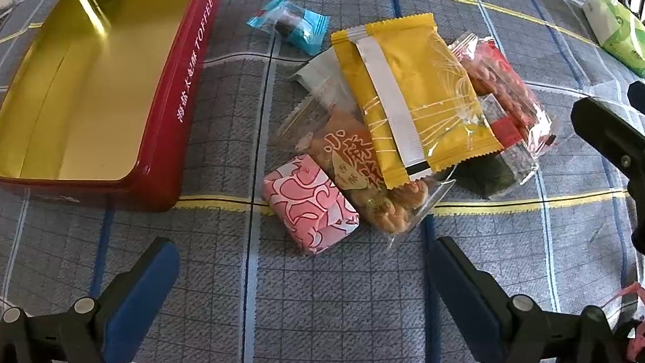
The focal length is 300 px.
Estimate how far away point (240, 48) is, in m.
0.22
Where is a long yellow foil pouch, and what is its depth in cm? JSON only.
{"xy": [416, 99], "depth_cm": 14.9}
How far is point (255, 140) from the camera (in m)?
0.19
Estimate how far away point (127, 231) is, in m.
0.17
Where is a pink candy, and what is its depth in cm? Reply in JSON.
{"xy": [318, 216], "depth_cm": 14.8}
